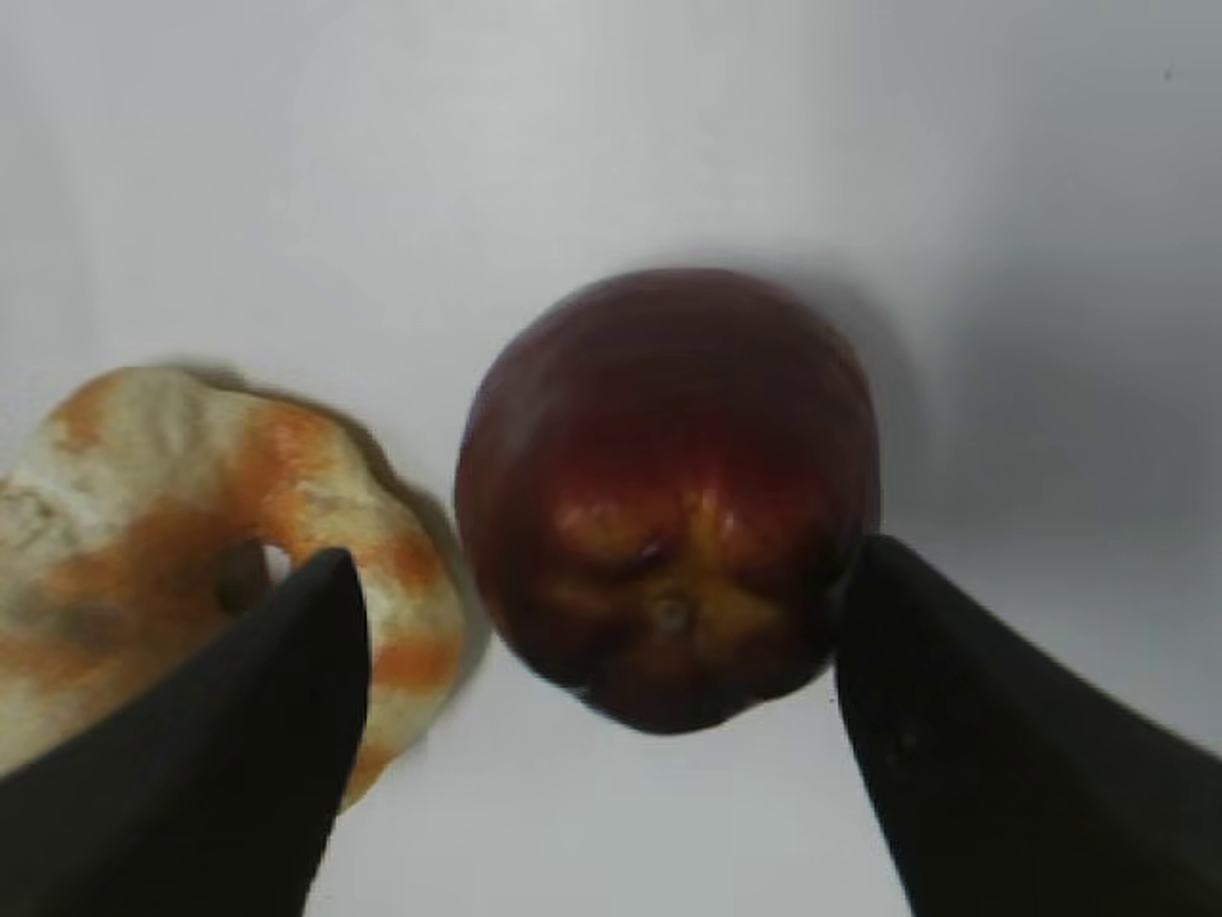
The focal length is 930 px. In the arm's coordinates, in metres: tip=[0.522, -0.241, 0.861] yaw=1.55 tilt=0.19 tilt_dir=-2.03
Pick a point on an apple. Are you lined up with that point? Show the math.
Apple: pixel (669, 495)
Going straight down, the gripper lands at: (609, 608)
Offset right in the picture ~ 0.008 m
Offset up in the picture ~ 0.016 m
Picture right, in the arm's axes = (cos(yaw), sin(yaw)) = (cos(1.55), sin(1.55)) = (0.021, 1.000)
Picture up, in the arm's axes = (-sin(yaw), cos(yaw)) = (-1.000, 0.021)
Move = offset right * picture right + offset up * picture up = 0.008 * (0.021, 1.000) + 0.016 * (-1.000, 0.021) = (-0.016, 0.008) m
New position = tip + move = (0.522, -0.241) + (-0.016, 0.008) = (0.506, -0.233) m
Distance to move = sqrt((-0.016)**2 + 0.008**2) = 0.018 m
Lined up (within 0.02 m)? 0.018 < 0.02, so yes
